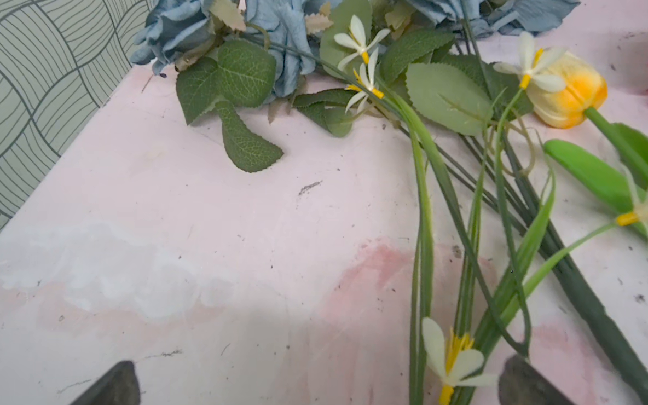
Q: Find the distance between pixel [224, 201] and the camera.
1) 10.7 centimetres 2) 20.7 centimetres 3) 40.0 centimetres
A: 2
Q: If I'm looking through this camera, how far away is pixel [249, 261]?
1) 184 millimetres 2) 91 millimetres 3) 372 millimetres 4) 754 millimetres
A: 1
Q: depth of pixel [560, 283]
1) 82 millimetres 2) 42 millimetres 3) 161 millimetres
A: 3
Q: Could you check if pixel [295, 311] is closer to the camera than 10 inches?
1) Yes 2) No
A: 1
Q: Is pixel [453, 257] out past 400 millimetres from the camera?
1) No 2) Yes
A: 1
